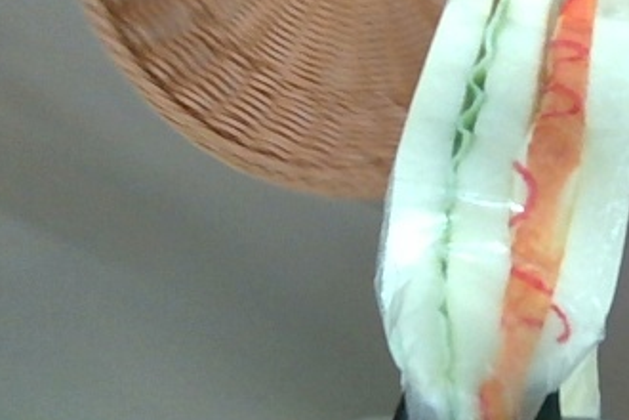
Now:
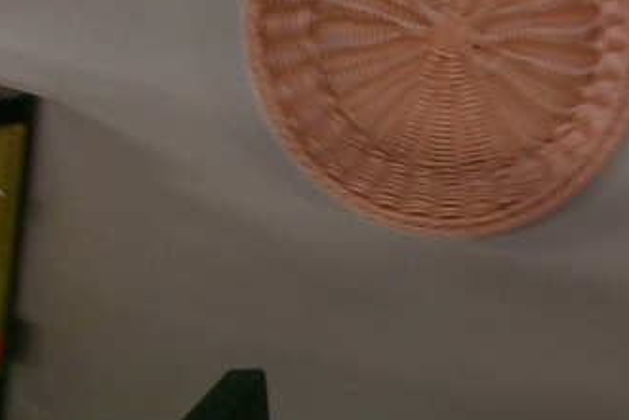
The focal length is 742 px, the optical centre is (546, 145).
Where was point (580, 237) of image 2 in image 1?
hidden
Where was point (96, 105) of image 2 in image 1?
out of view
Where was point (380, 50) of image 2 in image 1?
out of view
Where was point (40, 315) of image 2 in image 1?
out of view
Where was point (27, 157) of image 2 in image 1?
out of view
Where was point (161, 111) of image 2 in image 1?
out of view
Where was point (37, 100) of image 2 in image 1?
out of view
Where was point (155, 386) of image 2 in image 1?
out of view
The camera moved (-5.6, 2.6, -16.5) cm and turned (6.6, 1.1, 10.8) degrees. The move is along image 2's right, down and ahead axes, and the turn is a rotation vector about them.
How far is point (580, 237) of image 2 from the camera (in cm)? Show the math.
In image 1: hidden, so can't triangulate
Estimated depth ≈ 59.8 cm
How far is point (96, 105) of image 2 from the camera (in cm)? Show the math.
In image 1: out of view, so can't triangulate
Estimated depth ≈ 61.0 cm
